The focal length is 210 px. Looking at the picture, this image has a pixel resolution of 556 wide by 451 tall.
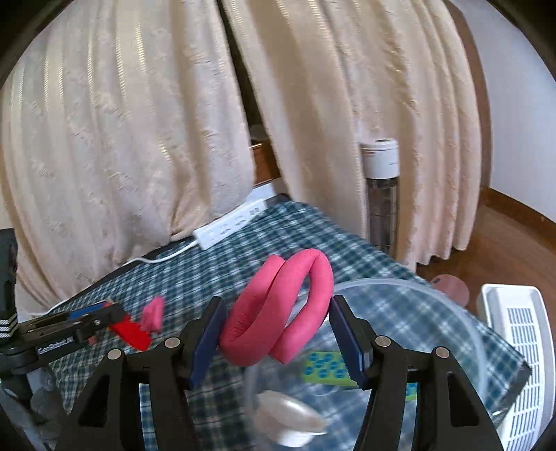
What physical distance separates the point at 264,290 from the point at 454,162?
111.5 centimetres

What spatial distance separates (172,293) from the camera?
1.178 feet

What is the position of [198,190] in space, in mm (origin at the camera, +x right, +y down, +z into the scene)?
(-205, -136, 505)

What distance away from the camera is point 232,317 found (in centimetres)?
10.9

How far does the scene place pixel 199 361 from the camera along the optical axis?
2.87 inches

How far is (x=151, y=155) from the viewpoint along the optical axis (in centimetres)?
39.2

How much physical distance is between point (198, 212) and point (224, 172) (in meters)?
0.142

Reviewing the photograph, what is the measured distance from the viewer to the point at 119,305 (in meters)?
0.164

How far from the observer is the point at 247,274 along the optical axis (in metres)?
0.348

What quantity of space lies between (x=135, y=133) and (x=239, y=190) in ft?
0.929

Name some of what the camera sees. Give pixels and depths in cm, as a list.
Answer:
- bottle [382,194]: 55.3 cm
- folded pink foam roller [278,308]: 10.5 cm

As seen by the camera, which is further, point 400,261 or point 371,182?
point 400,261

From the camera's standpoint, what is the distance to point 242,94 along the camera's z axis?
1.480 ft

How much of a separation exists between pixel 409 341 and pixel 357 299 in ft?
0.280

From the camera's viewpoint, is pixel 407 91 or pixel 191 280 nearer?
pixel 191 280

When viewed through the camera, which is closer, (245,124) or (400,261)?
(245,124)

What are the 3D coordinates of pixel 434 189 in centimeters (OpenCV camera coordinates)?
(72.6, -25.8, 78.7)

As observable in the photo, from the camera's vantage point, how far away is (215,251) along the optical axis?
44.3cm
